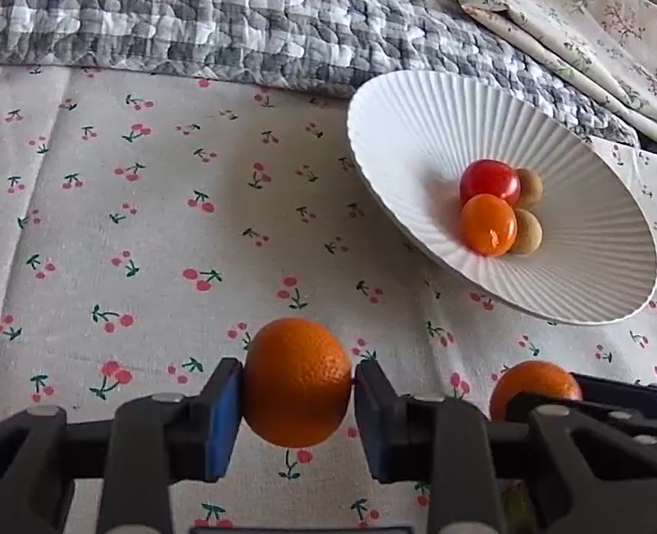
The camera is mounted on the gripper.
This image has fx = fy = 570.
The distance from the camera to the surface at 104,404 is 20.3 cm.
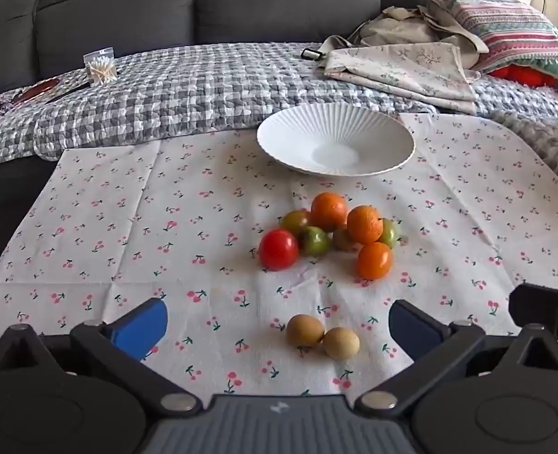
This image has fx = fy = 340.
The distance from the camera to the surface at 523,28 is 57.3 cm.
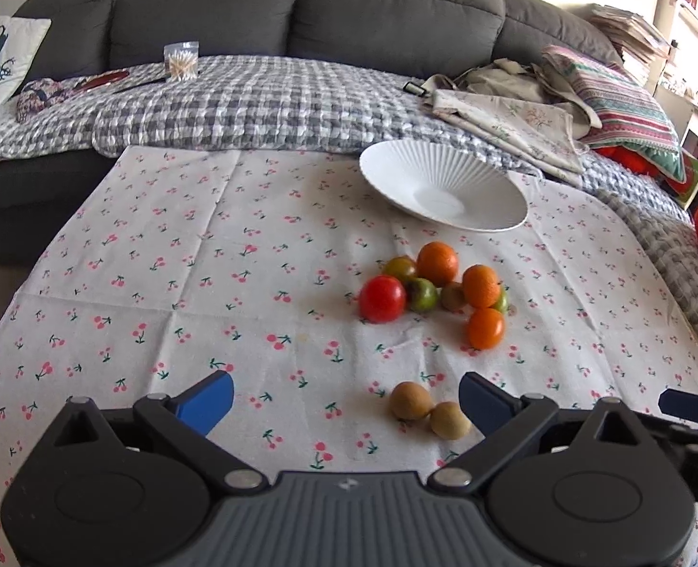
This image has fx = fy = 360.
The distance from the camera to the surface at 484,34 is 78.7 cm.
